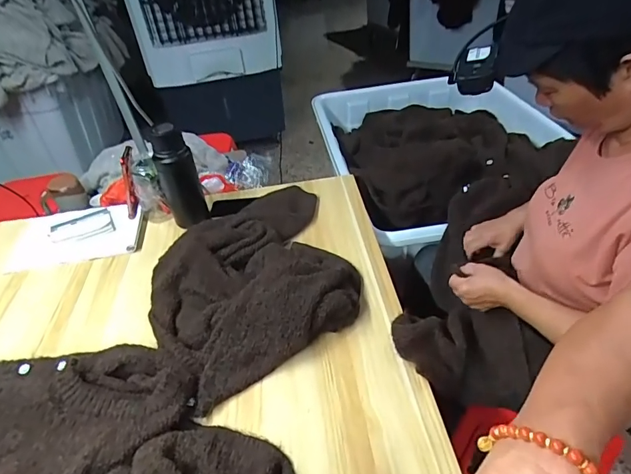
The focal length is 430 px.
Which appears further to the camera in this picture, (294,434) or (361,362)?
(361,362)

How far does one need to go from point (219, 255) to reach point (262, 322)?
0.617 ft

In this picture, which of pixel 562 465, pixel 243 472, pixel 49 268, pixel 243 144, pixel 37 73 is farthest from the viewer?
pixel 243 144

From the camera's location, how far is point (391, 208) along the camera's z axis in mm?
1131

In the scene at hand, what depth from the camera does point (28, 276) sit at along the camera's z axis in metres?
0.898

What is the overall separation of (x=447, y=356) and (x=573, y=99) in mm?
420

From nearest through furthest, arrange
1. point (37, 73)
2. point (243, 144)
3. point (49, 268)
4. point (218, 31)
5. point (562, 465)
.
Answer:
point (562, 465), point (49, 268), point (37, 73), point (218, 31), point (243, 144)

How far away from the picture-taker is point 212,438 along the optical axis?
59.9 cm

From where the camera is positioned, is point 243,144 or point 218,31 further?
point 243,144

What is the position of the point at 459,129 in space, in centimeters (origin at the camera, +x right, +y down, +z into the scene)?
(39.1, -29.3, 116.8)

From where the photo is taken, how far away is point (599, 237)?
0.601 m

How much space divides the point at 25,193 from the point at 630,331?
1.675 m

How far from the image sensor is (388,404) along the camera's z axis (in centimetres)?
65.0

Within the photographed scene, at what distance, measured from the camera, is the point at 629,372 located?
0.290m

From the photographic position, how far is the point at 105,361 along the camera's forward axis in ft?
2.198

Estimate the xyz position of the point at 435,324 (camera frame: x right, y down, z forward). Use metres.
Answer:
(0.201, 0.146, 0.716)

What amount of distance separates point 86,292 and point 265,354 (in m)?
0.453

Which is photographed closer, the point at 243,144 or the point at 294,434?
the point at 294,434

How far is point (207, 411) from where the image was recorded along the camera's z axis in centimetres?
64.2

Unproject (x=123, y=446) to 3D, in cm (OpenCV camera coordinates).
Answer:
(-25.3, 27.7, 56.7)

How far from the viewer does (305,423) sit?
2.037 feet

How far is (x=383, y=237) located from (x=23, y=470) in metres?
0.779

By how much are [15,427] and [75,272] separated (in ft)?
1.242
